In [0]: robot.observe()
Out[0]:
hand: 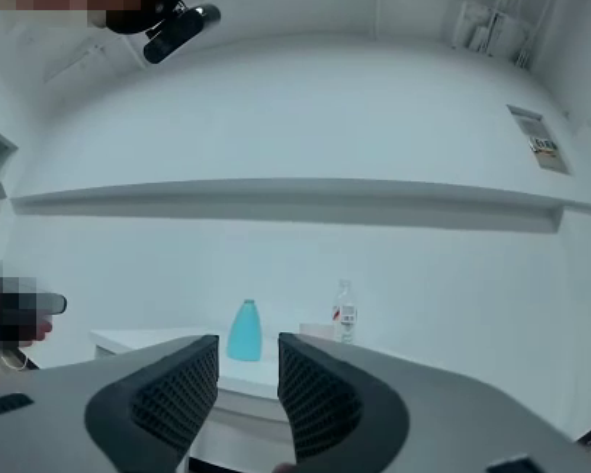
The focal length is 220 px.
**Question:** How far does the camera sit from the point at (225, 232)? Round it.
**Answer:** 112 centimetres.

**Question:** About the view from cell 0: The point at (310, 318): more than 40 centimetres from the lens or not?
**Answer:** Yes.

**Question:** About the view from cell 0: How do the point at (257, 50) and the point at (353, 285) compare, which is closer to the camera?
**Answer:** The point at (353, 285).

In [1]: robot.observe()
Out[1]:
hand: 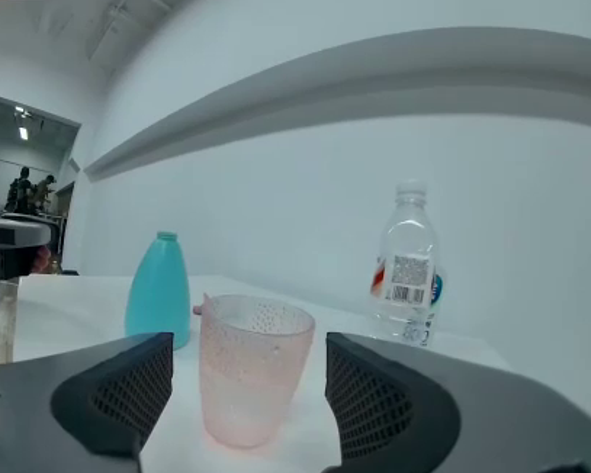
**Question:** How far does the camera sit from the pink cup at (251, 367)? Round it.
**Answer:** 11 centimetres.

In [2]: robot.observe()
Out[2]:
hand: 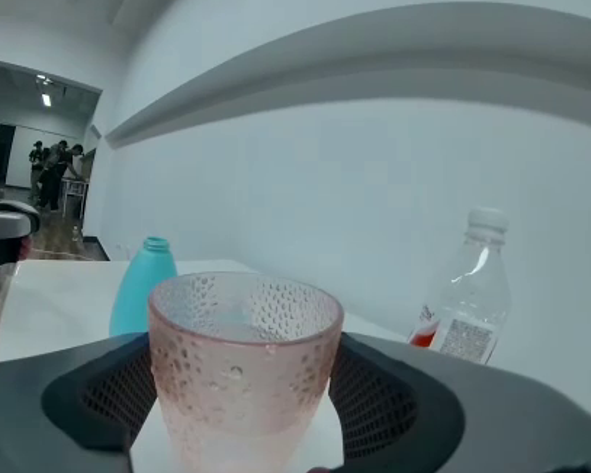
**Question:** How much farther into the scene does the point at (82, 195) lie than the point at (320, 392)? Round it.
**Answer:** 297 centimetres.

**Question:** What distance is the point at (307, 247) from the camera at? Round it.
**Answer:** 66 centimetres.

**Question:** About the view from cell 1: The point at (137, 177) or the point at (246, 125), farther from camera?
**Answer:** The point at (137, 177).

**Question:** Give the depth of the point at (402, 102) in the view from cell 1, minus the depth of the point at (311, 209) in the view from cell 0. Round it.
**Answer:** -56 centimetres.

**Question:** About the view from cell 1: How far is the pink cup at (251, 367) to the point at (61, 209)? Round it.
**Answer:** 562 centimetres.

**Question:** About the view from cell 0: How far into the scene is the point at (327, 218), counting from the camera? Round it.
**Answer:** 113 centimetres.

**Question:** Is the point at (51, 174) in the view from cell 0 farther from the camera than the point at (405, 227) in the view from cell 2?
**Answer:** Yes.

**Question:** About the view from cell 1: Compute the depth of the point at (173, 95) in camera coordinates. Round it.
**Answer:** 93 centimetres.

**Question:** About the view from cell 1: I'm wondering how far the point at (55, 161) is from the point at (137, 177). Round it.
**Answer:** 441 centimetres.

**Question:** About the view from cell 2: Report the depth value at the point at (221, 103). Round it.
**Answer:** 92 centimetres.

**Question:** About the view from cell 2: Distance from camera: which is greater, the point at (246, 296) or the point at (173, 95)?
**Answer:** The point at (173, 95).

